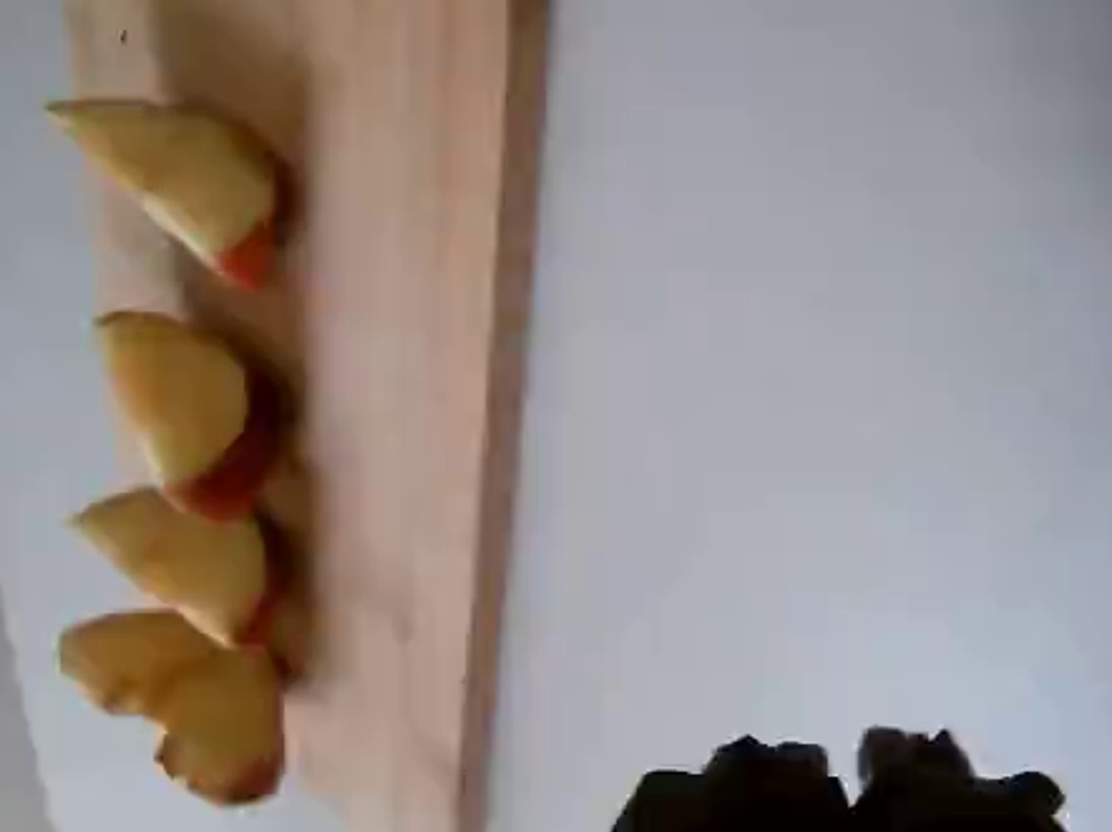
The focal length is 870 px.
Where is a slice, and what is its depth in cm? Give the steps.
Pixel: (200, 174)
Edge pixels: (144, 207), (226, 121)
Size in the image = sqrt((226 - 144)**2 + (207 - 121)**2) = 119 px
True size ~ 2.2 cm
Depth = focal length * true size / size in the image = 870 * 2.2 / 119 = 16.1 cm
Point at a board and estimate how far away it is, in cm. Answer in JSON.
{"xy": [358, 13], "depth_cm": 14.0}
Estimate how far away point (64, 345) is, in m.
0.283
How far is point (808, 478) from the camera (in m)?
0.120
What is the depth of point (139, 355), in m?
0.173
